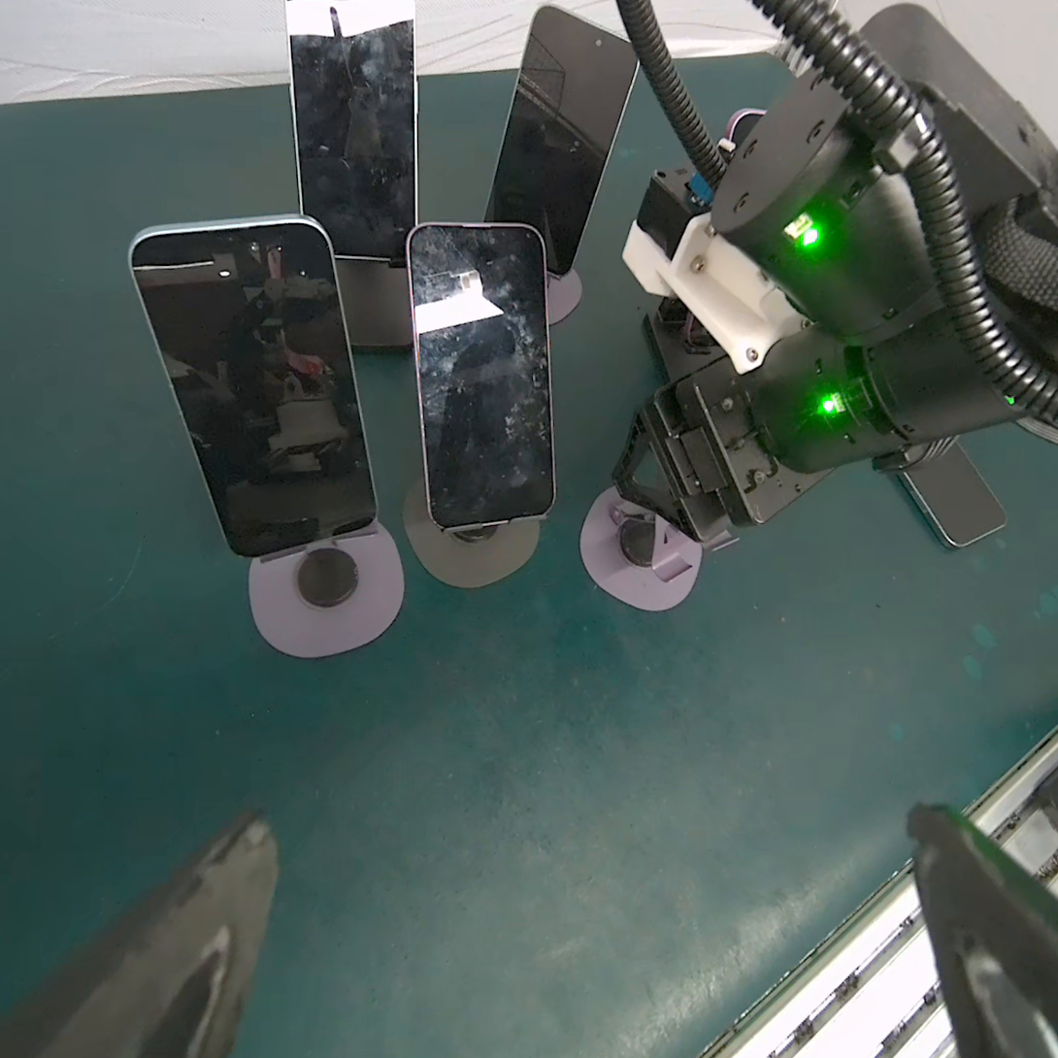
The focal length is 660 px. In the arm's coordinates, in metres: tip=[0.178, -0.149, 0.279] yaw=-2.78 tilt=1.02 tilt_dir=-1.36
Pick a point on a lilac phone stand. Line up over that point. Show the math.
Lilac phone stand: at (326, 592)
Spot straight below the gripper: (447, 887)
Offset right in the picture: about -0.083 m
Offset up in the picture: about 0.136 m
Picture right, in the arm's axes = (cos(yaw), sin(yaw)) = (cos(-2.78), sin(-2.78)) = (-0.935, -0.354)
Picture up, in the arm's axes = (-sin(yaw), cos(yaw)) = (0.354, -0.935)
Move = offset right * picture right + offset up * picture up = -0.083 * (-0.935, -0.354) + 0.136 * (0.354, -0.935) = (0.126, -0.098) m
New position = tip + move = (0.178, -0.149) + (0.126, -0.098) = (0.304, -0.247) m
Distance to move = sqrt(0.126^2 + (-0.098)^2) = 0.160 m
Lined up before the move (within 0.02 m)? 0.160 >= 0.02, so no
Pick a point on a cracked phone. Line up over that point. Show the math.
Cracked phone: at (476, 265)
Spot straight below the gripper: (447, 887)
Offset right in the picture: about -0.022 m, after correcting for the viewing angle (in raw pixels, the point is right of the landing spot)
Offset up in the picture: about 0.252 m
Picture right, in the arm's axes = (cos(yaw), sin(yaw)) = (cos(-2.78), sin(-2.78)) = (-0.935, -0.354)
Picture up, in the arm's axes = (-sin(yaw), cos(yaw)) = (0.354, -0.935)
Move = offset right * picture right + offset up * picture up = -0.022 * (-0.935, -0.354) + 0.252 * (0.354, -0.935) = (0.110, -0.228) m
New position = tip + move = (0.178, -0.149) + (0.110, -0.228) = (0.288, -0.377) m
Distance to move = sqrt(0.110^2 + (-0.228)^2) = 0.253 m
Lined up before the move (within 0.02 m)? 0.253 >= 0.02, so no
